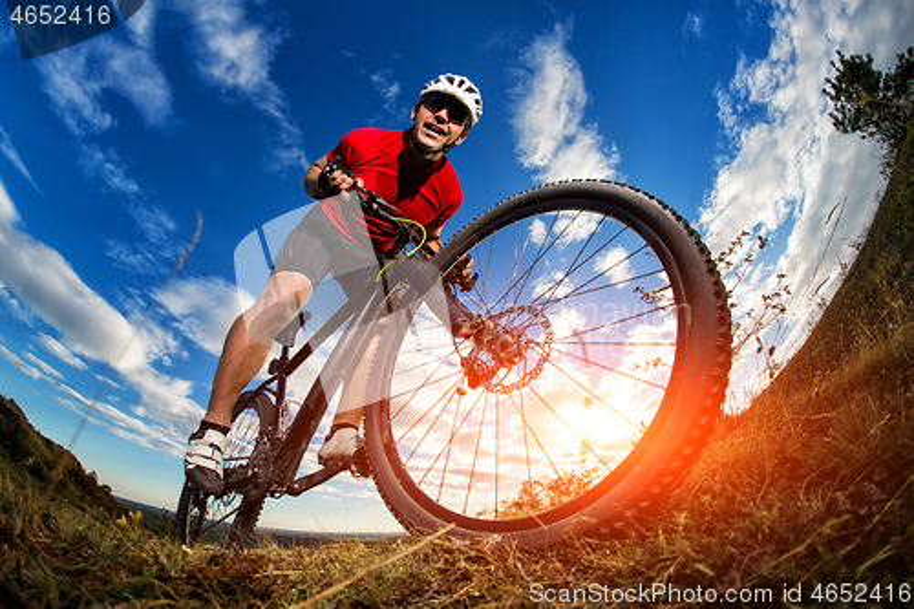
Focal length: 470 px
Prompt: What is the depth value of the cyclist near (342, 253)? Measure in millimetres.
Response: The camera is 1536 mm from the cyclist near (342, 253).

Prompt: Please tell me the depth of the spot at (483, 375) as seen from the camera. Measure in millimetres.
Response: Close to 1184 mm.

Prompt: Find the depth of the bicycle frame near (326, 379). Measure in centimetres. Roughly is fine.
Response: Close to 140 cm.

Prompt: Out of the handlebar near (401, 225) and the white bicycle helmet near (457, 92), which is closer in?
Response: The handlebar, it seems.

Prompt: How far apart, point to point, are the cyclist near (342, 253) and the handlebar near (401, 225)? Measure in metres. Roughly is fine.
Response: Close to 0.29 m.

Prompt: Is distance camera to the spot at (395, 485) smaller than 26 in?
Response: no

